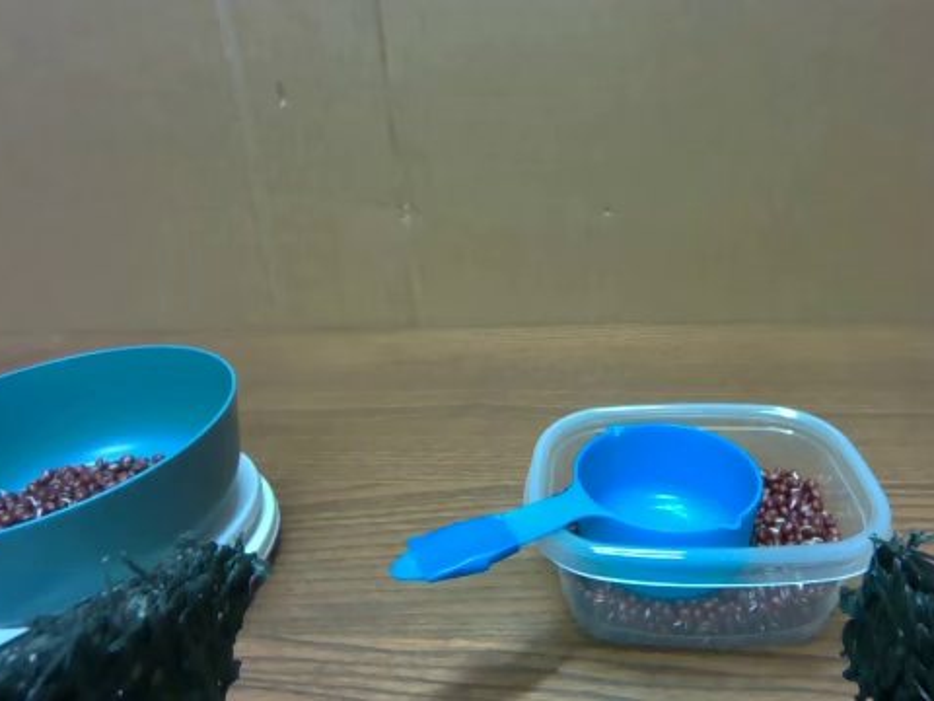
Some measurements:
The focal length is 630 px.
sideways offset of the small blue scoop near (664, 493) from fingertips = 0.055 metres to the right
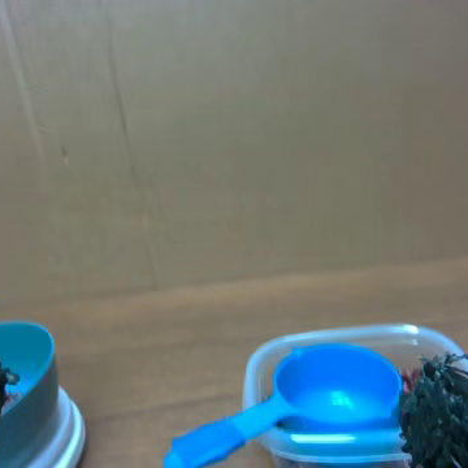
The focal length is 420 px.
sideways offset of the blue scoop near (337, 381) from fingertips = 0.098 metres to the right
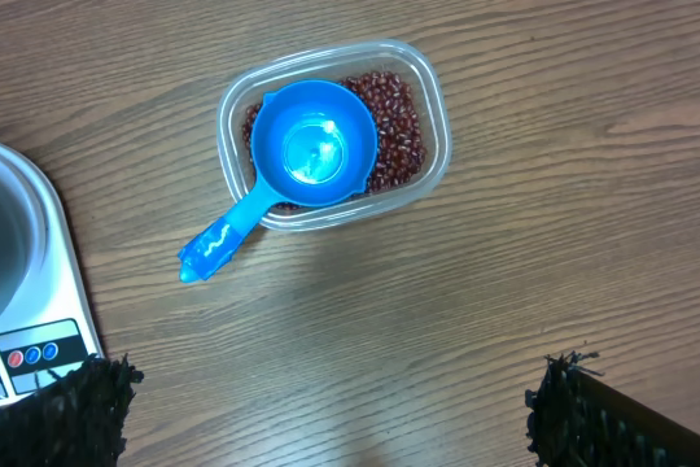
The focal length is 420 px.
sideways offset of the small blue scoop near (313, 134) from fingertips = 0.020 metres to the left
